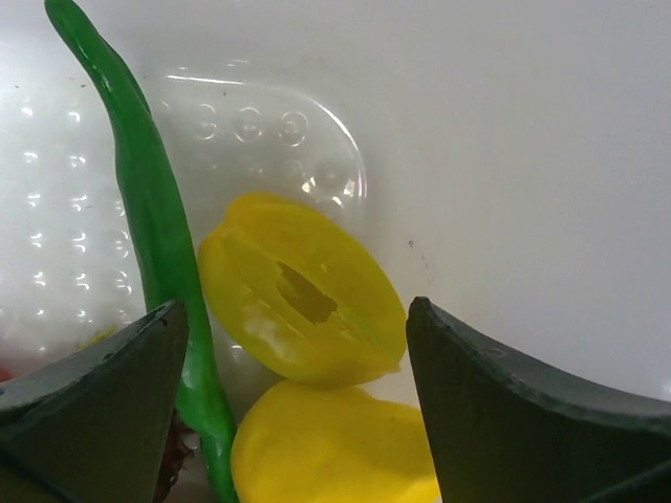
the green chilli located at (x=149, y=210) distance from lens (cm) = 14.6
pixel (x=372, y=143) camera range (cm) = 19.6
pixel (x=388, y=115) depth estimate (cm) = 19.4
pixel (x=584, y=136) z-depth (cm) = 21.2
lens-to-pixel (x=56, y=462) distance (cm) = 6.6
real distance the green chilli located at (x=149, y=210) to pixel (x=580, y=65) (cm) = 18.9
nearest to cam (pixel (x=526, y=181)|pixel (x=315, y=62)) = pixel (x=315, y=62)
